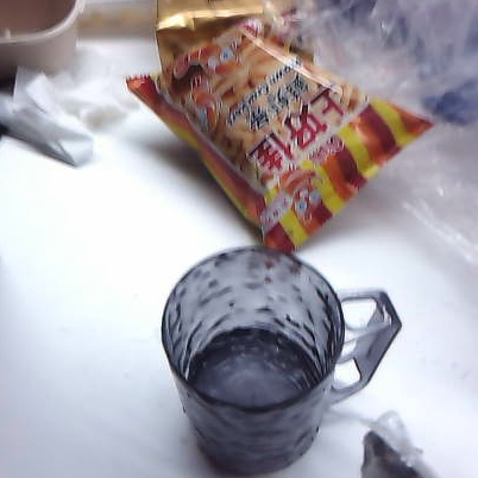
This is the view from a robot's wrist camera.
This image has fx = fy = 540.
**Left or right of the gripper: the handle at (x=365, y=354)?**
Right!

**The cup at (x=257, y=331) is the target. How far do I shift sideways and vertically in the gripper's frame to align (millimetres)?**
To center the cup at (x=257, y=331) on the tool axis, the gripper moves 35 mm to the right and 124 mm down.

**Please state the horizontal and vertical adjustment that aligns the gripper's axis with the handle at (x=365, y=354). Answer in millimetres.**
Move the gripper 88 mm to the right and 118 mm down.

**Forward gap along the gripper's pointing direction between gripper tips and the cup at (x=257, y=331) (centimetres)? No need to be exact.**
The cup at (x=257, y=331) is 16 cm ahead.

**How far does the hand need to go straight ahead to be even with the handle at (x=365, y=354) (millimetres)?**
Close to 139 mm.

